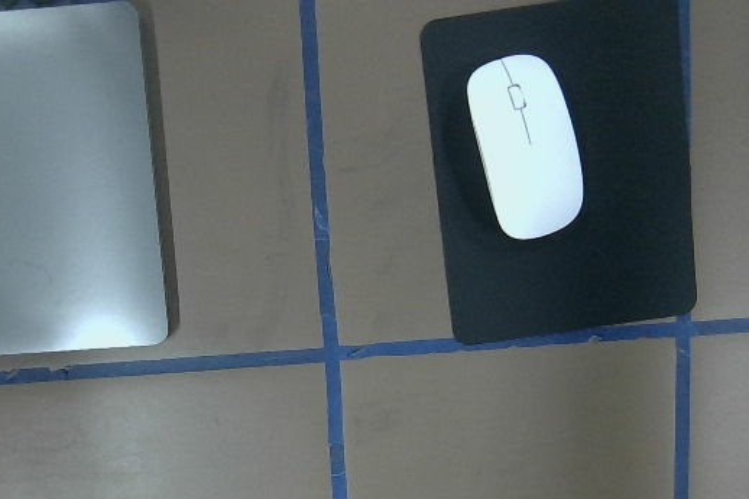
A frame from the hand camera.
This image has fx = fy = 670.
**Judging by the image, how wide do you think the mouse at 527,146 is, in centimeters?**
~5.9 cm

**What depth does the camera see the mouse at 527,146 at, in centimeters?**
~40.8 cm

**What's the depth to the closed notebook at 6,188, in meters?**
~0.429 m

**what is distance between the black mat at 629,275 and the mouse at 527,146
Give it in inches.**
~4.6 in

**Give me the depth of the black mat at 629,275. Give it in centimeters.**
~44.5 cm

